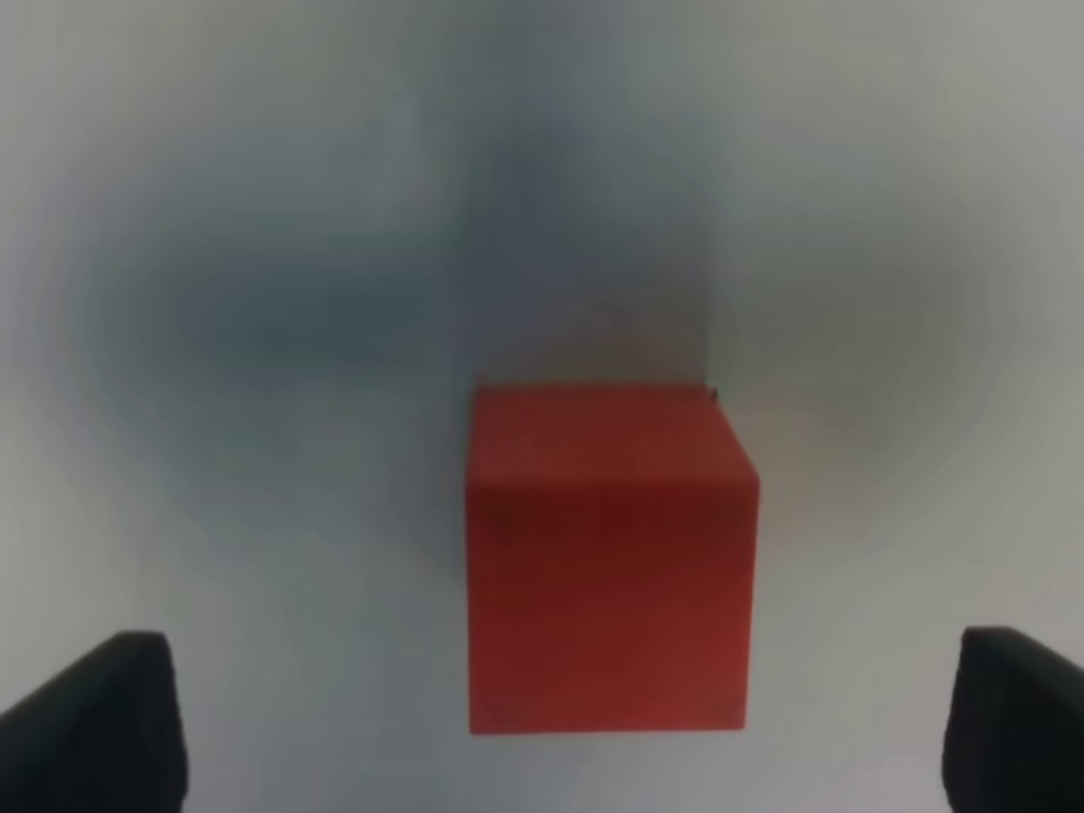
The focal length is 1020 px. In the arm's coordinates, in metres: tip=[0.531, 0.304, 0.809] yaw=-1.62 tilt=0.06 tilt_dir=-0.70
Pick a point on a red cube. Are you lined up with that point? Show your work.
Red cube: pixel (610, 561)
Where the gripper would land: (567, 559)
Offset right in the picture ~ 0.007 m
Offset up in the picture ~ -0.001 m
Picture right, in the arm's axes = (cos(yaw), sin(yaw)) = (cos(-1.62), sin(-1.62)) = (-0.049, -0.999)
Picture up, in the arm's axes = (-sin(yaw), cos(yaw)) = (0.999, -0.049)
Move = offset right * picture right + offset up * picture up = 0.007 * (-0.049, -0.999) + (-0.001) * (0.999, -0.049) = (-0.001, -0.007) m
Target = tip + move = (0.531, 0.304) + (-0.001, -0.007) = (0.530, 0.297) m
Distance to move = sqrt((-0.001)**2 + (-0.007)**2) = 0.007 m
Lined up (within 0.02 m)? 0.007 < 0.02, so yes
